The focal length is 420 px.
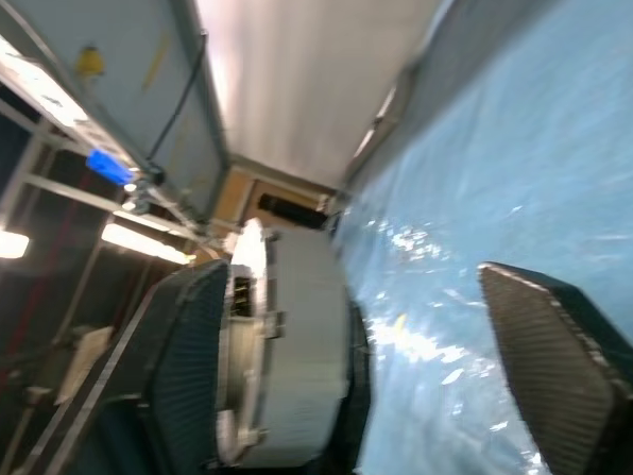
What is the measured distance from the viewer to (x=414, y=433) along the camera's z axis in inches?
10.92

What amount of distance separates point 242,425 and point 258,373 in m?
0.016

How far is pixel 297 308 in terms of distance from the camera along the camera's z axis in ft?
0.329

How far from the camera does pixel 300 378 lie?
3.77 inches

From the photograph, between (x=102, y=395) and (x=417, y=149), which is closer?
(x=102, y=395)

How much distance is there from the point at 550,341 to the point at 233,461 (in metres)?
0.079

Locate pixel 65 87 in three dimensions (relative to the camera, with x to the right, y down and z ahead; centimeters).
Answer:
(-25.0, -14.9, 40.4)

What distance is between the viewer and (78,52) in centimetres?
43.3

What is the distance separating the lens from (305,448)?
0.345ft

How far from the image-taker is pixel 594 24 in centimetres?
23.6

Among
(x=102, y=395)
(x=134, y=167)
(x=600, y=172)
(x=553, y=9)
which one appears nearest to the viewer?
(x=102, y=395)

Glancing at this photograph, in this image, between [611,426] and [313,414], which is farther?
[313,414]

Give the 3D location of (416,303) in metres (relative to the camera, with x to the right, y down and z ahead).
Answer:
(0.083, 0.055, 0.350)

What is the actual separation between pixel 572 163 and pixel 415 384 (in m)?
0.176

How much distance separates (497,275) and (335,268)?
1.58 inches

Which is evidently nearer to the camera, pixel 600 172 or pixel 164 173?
pixel 600 172

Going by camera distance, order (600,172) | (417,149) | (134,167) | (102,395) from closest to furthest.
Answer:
1. (102,395)
2. (600,172)
3. (417,149)
4. (134,167)

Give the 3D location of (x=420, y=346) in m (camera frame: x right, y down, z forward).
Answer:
(0.077, 0.082, 0.315)

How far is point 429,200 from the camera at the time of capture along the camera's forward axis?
40.6 cm

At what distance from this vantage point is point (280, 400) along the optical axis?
96mm

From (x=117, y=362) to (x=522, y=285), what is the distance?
77 mm

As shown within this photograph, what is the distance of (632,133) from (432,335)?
17.4cm

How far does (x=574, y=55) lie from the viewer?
245mm
